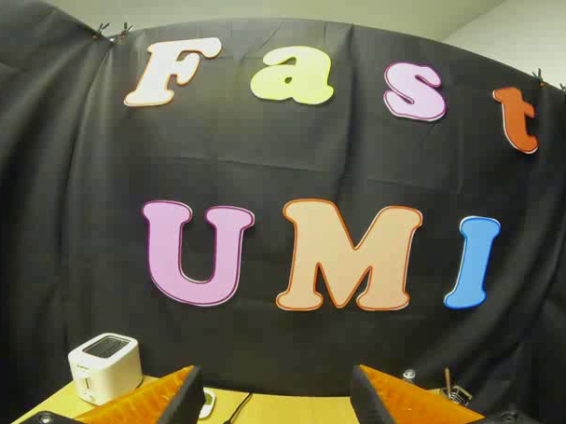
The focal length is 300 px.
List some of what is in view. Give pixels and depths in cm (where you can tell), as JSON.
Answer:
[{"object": "cable", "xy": [228, 422]}, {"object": "white toaster", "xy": [104, 366], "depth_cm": 47.9}]

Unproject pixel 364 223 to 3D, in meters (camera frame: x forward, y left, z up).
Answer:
(0.679, -0.190, -0.028)

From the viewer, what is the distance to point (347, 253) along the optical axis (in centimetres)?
66.6

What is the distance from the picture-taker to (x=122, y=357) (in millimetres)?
552

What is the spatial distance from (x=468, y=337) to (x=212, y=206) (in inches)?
31.79

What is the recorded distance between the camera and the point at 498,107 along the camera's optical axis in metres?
0.728

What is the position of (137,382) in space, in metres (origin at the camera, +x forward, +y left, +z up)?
(0.611, 0.399, -0.517)

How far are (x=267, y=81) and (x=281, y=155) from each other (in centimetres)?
24.0

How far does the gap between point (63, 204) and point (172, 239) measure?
0.403 metres

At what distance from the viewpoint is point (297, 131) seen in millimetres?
708

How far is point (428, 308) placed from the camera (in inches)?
26.49

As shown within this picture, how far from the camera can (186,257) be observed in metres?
0.698

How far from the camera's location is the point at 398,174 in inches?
27.35

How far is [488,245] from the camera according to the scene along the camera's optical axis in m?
0.674

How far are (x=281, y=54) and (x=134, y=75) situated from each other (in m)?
0.448
